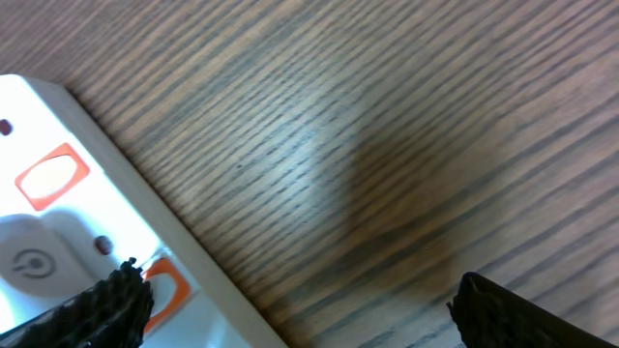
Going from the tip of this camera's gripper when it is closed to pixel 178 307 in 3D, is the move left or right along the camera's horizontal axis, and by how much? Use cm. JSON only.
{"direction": "left", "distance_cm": 4.3}

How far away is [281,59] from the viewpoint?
4.66 inches

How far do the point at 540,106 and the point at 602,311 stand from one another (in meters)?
0.07

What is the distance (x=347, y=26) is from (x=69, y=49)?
116 mm

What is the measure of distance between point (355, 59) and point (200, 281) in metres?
0.10

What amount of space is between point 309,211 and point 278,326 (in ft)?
0.15

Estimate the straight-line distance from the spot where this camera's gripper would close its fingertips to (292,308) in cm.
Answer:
3.2

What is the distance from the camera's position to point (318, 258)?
4.67 inches

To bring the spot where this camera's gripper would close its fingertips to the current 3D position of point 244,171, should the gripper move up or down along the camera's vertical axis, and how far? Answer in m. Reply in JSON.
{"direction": "up", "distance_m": 0.035}

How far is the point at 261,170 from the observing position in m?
0.12

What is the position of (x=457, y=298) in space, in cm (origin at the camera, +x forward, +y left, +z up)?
(9.6, -4.7, -3.9)

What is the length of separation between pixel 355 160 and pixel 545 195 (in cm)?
6.6

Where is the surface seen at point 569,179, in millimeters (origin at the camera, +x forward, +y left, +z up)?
(106, -90, -2)

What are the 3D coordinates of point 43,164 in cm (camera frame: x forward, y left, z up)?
(10.8, 9.1, 0.3)

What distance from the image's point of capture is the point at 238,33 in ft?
0.40

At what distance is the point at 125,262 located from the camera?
10.4 cm

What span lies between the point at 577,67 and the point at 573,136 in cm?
2.3

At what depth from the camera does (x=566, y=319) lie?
0.11m

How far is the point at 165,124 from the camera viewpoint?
0.13 metres

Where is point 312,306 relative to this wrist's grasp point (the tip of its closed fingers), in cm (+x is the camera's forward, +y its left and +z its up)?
(2.5, -0.3, -1.7)

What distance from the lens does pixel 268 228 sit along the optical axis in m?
0.12

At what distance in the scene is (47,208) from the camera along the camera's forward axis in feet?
0.34
